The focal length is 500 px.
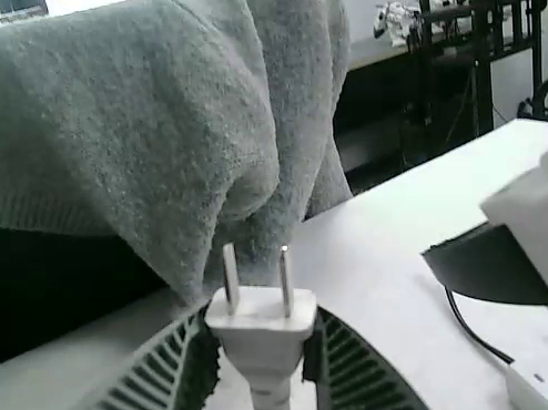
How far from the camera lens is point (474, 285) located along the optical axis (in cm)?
14.7

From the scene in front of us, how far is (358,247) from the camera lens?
392 mm

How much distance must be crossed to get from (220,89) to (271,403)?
0.232 meters

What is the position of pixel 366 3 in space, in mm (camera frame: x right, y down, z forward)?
(422, -922, 2378)

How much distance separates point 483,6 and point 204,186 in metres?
1.575

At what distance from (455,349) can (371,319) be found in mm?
52

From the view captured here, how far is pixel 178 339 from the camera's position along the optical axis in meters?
0.110

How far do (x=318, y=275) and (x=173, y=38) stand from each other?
0.627 ft

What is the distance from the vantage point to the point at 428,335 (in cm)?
29.8

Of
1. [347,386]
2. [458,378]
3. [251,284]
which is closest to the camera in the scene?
[347,386]

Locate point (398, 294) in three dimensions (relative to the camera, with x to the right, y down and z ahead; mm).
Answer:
(82, 59, 335)

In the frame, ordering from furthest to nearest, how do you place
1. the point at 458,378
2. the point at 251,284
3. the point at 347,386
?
the point at 251,284, the point at 458,378, the point at 347,386

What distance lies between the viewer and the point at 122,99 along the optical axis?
323mm

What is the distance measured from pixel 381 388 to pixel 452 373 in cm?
19.7

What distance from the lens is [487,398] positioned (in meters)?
0.253

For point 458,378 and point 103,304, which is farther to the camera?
point 103,304

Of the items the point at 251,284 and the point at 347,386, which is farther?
the point at 251,284

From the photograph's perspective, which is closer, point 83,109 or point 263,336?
point 263,336

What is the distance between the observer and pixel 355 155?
210.5 centimetres

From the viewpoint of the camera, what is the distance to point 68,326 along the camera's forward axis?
41.2cm

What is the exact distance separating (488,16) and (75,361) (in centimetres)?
168.3

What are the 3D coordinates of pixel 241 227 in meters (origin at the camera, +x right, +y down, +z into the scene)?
(-0.025, 0.018, 0.387)

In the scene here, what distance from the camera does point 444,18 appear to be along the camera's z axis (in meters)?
1.742
